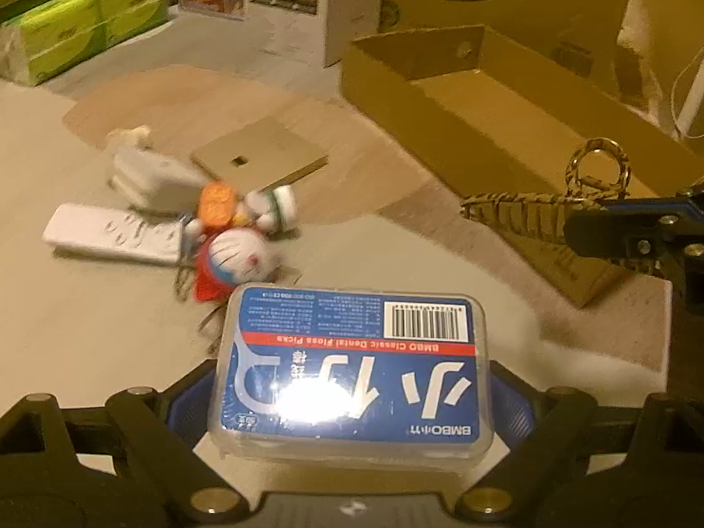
<question>Does the white remote have to move left or right to be centred horizontally in the picture?</question>
<answer>right</answer>
<question>If the robot picked up the blue-and-white cat toy and carried it over to the open cardboard box at (415, 45), would it move up or down in the image?</question>
<answer>up</answer>
<question>Compared to the blue label, does the blue-and-white cat toy lie to the left or the right in this wrist-camera image?</question>
<answer>left</answer>
<question>Looking through the camera, how would the white remote at (115, 233) have to move, left/right, up/down and forward/back, to end up at the open cardboard box at (415, 45)?</question>
<answer>right by 24.0 cm, up by 22.3 cm and forward by 19.4 cm</answer>
<question>For a robot that picked up the open cardboard box at (415, 45), which way would it carry it to reach the white plug adapter, left or right in the frame?</question>
<answer>left</answer>
<question>From where the camera sits, is the blue-and-white cat toy closer or farther than the open cardboard box at (415, 45)?</question>
<answer>closer</answer>
<question>Along the camera's depth axis, is the open cardboard box at (415, 45) farther or closer than the white plug adapter?</question>
<answer>farther</answer>
<question>Relative to the photo, should the blue label be pushed down or up so it arrives at the blue-and-white cat toy?</question>
<answer>up</answer>
